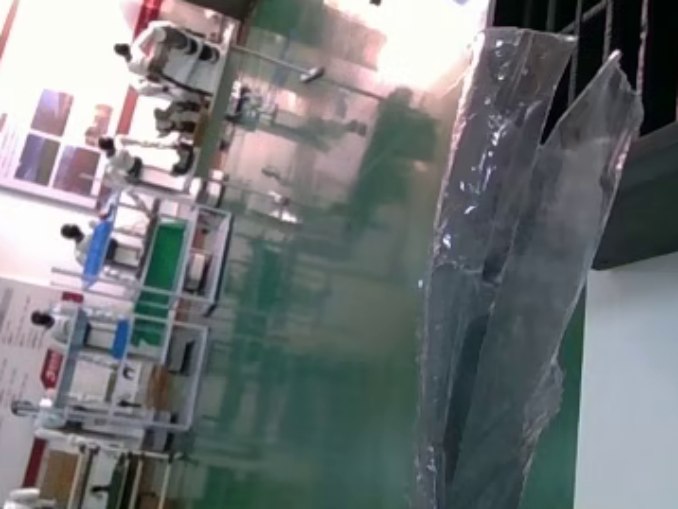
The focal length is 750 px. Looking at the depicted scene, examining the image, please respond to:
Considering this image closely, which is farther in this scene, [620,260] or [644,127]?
[620,260]

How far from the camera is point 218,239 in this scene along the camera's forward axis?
21.849 ft

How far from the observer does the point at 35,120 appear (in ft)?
22.682

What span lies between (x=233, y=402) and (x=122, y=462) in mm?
1334

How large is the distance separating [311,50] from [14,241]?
128.58 inches

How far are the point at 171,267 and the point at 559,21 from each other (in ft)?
19.520

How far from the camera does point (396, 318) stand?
3.037 m

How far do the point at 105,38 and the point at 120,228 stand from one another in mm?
1992

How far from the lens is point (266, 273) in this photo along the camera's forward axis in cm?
536.3

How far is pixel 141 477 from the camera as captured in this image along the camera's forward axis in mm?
6074

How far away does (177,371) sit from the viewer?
6401 mm

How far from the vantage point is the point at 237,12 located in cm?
696.3

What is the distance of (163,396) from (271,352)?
2.107m

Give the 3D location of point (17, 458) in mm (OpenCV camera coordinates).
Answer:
(-2692, 1728, 6465)

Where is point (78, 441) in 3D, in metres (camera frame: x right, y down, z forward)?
(-2.055, 1.493, 6.063)

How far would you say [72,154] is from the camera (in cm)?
694.6

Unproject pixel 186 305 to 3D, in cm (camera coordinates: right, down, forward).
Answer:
(-129.4, 44.2, 652.3)

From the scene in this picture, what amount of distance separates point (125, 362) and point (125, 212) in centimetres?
126.4

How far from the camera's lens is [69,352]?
20.104ft
